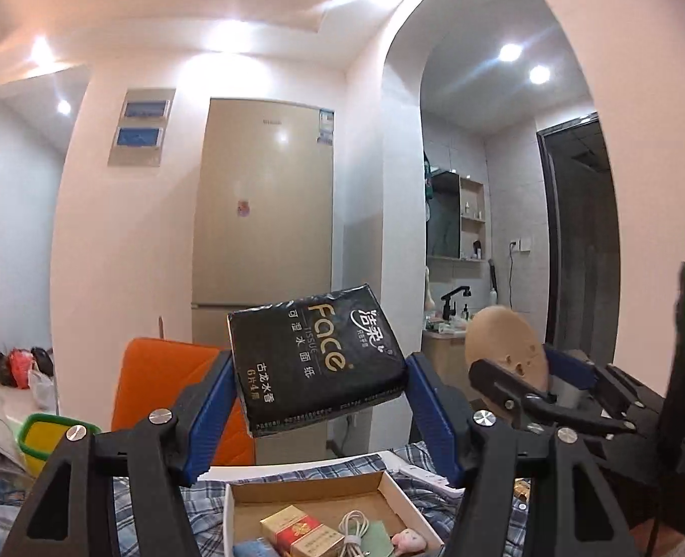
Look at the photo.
lens-to-point (379, 98) distance (m): 1.36
lens-to-point (434, 361) distance (m): 1.48
point (156, 264) z distance from camera (m): 1.37
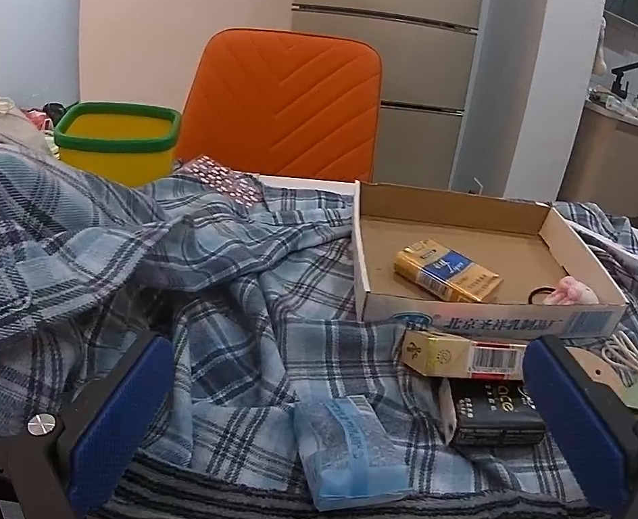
lens-to-point (283, 246) distance (m): 0.37
lens-to-point (229, 151) distance (m): 0.73
point (511, 161) z distance from camera (m): 1.27
